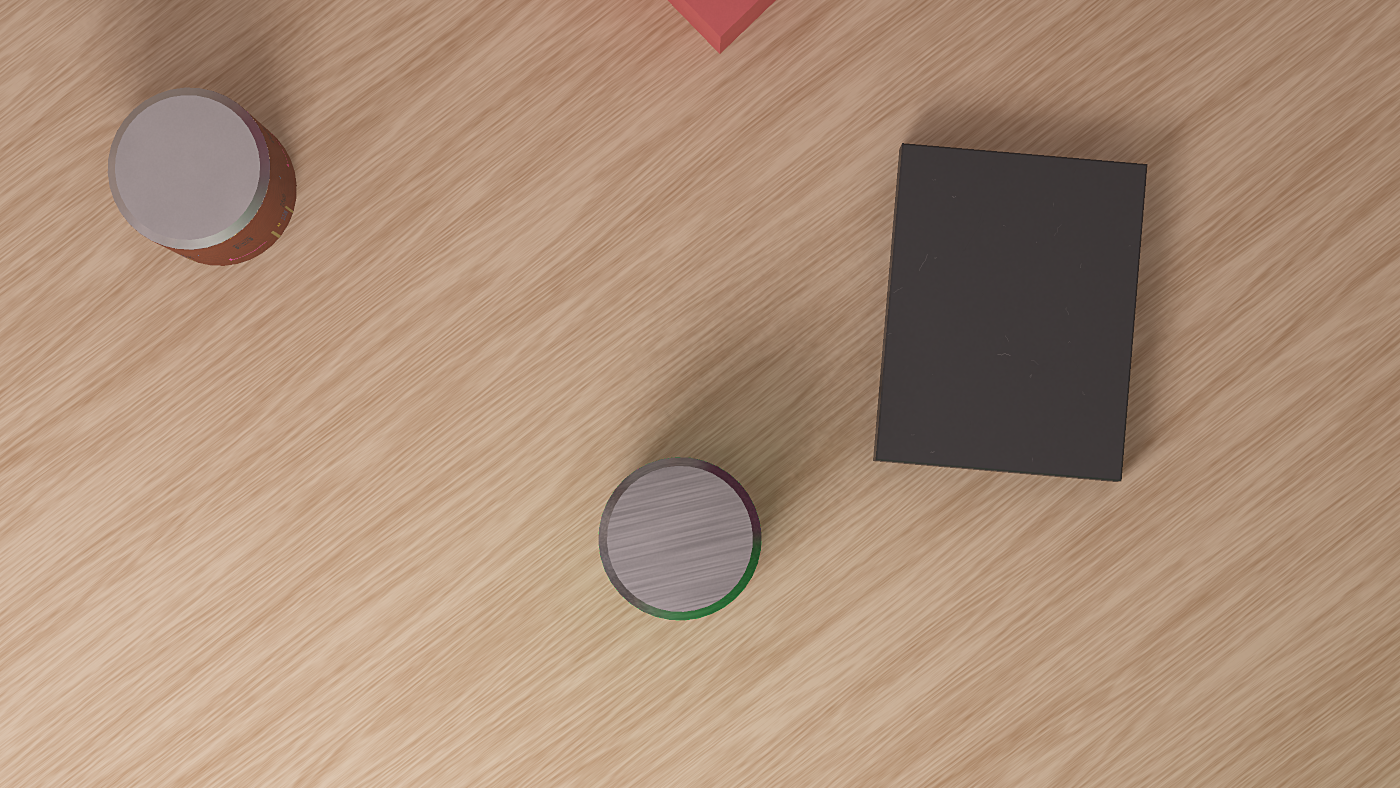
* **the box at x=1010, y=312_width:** 0.12 m
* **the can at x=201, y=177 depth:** 1.55 m
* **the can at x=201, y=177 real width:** 0.07 m
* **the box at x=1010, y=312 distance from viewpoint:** 1.63 m
